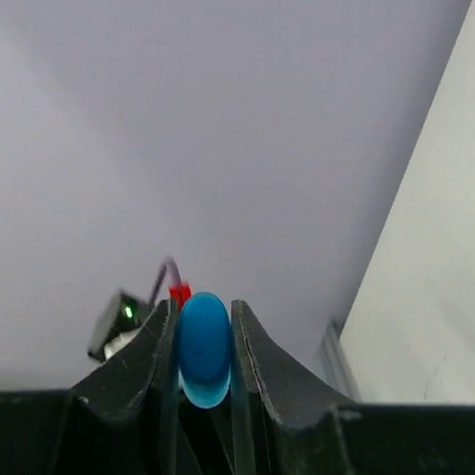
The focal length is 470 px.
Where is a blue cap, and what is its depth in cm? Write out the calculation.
Position in the image: (205, 357)
Endpoints: (204, 293), (204, 408)
Size in pixels = 408 - 293 = 115 px
True size ≈ 3.1 cm
Distance = focal length * true size / size in pixels = 470 * 3.1 / 115 = 12.7 cm
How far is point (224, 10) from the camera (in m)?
0.670
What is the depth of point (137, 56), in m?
0.696
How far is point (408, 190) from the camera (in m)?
0.697
